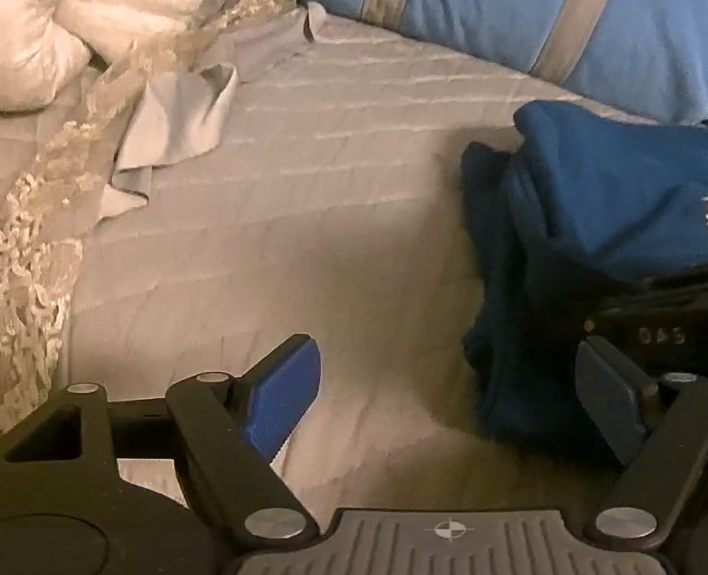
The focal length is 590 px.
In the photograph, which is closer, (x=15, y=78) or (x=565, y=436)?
(x=565, y=436)

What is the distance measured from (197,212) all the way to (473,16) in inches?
14.18

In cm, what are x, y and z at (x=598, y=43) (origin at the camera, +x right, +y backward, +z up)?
(24.2, -51.2, 24.4)

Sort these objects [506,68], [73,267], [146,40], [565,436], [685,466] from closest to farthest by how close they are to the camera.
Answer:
1. [685,466]
2. [565,436]
3. [73,267]
4. [146,40]
5. [506,68]

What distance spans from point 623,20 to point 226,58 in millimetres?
385

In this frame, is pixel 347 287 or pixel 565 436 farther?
pixel 347 287

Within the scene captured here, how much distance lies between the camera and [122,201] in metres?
0.330

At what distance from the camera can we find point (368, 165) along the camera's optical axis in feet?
1.350

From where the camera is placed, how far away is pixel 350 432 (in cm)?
26.0

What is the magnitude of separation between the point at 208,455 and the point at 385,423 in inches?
7.57

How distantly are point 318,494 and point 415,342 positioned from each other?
0.099 m

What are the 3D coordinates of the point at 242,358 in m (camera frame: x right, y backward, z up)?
(-0.055, -0.281, -0.035)

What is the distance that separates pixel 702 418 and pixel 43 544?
0.094 m

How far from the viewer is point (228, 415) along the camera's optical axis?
9.3cm

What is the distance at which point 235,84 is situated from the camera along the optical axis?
0.417 meters

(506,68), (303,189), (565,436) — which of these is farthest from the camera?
(506,68)

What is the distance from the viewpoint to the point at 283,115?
436 mm

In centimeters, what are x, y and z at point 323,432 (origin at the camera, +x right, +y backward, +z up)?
(-1.5, -25.9, -6.5)

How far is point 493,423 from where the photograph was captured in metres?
0.261

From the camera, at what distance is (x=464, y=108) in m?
0.499

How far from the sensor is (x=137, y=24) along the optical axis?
0.423m

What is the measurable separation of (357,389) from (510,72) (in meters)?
0.429

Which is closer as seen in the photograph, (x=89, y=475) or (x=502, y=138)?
(x=89, y=475)
